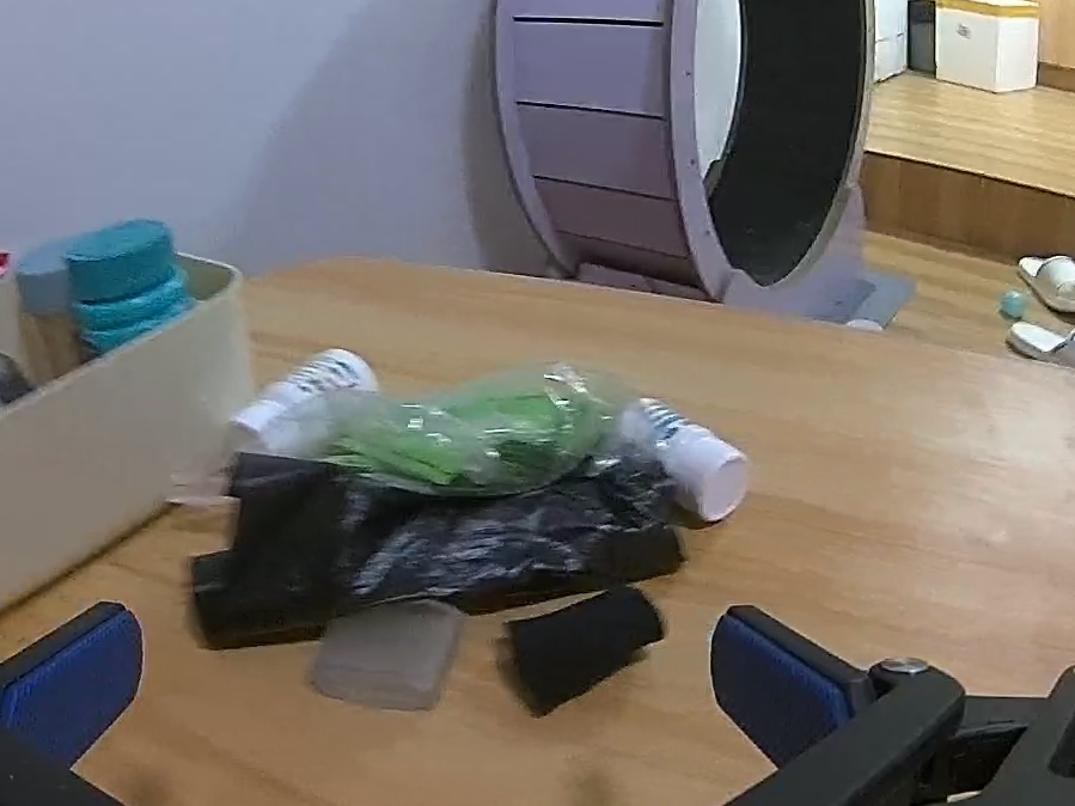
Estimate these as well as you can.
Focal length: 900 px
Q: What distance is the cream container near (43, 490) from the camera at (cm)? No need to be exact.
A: About 28 cm
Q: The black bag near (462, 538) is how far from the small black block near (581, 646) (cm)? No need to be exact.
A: About 5 cm
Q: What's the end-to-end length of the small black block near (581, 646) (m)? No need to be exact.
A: About 0.04 m
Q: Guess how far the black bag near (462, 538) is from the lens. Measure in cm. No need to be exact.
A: About 26 cm
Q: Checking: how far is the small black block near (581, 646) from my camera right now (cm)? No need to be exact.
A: About 23 cm
